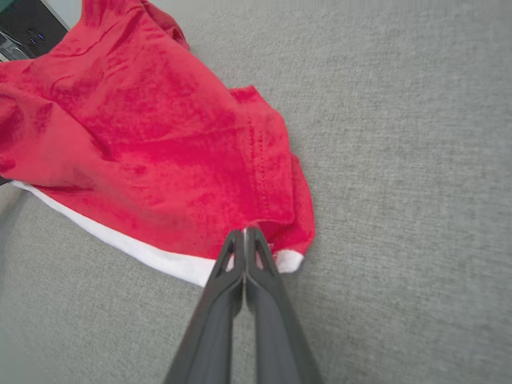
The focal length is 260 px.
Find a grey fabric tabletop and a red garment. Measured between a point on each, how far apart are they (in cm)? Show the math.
Grey fabric tabletop: at (433, 160), depth ≈ 10.2 cm
Red garment: at (140, 150), depth ≈ 16.5 cm
Gap in the image plane ≈ 14.1 cm
Depth gap = 16.5 - 10.2 = 6.3 cm
Distance = √(gap in the image plane² + depth gap²) = √(14.1² + 6.3²) = 15.4 cm
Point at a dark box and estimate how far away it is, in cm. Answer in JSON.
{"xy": [25, 26], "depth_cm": 128.3}
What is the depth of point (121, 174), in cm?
15.7
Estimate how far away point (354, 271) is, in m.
0.098
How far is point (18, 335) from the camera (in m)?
0.180
